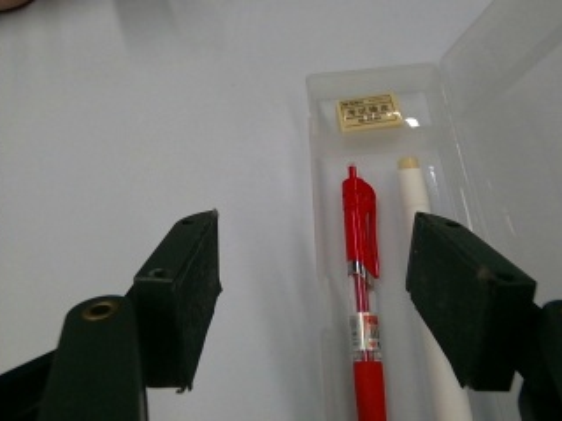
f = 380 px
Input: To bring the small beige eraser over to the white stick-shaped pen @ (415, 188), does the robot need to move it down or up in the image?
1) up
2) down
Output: 2) down
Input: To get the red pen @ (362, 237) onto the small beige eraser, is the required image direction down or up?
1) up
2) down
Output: 1) up
